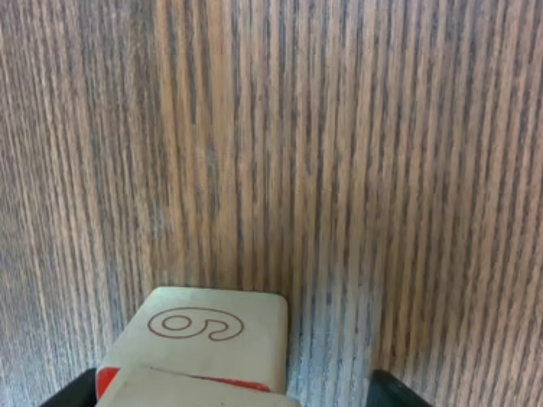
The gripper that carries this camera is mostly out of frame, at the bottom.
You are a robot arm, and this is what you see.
Where does the bird cube at x=202, y=332 sit laterally compared with the fingertips? Use centimeters. Format: JSON Count left as positive.

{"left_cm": 0.6}

Figure out if the end effector must move up or down in its own image frame to point at the bird cube at x=202, y=332. Format: JSON

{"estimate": "up"}

